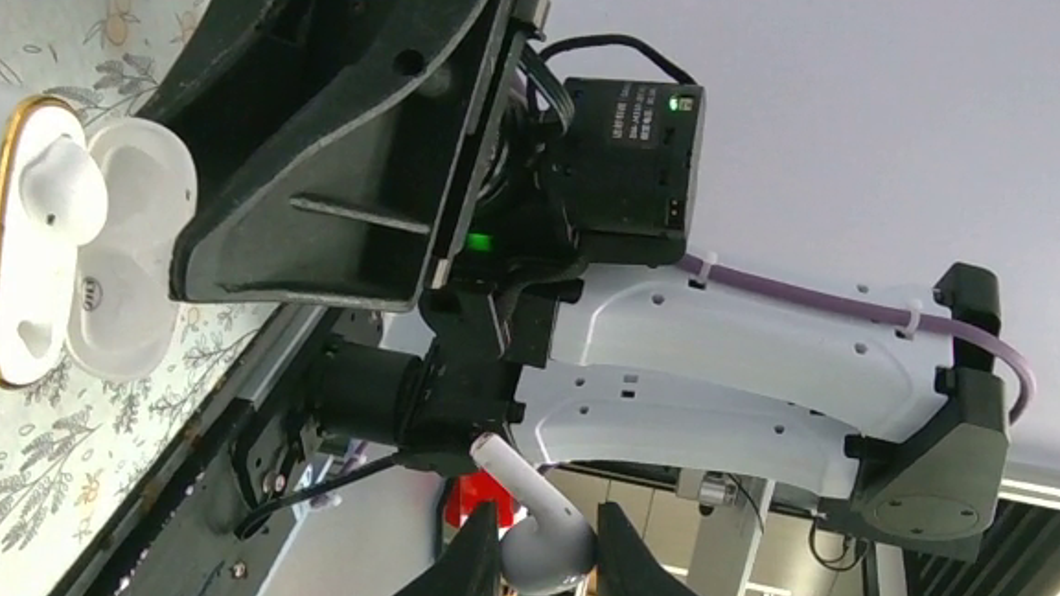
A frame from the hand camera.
For the little white earbud at [59, 177], the width is 0.6 inches.
The little white earbud at [59, 177] lies at a distance from the charging case at [17, 214] of about 0.4 inches.
The image puts the little white earbud at [59, 177] at a depth of 5.3 inches.
